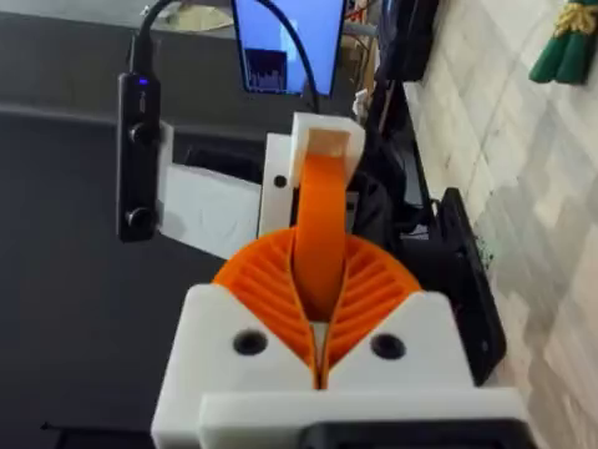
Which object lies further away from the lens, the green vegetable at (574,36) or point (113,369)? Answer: point (113,369)
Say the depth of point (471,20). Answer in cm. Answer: 50
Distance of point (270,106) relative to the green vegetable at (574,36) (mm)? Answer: 3401
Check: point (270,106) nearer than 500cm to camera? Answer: yes
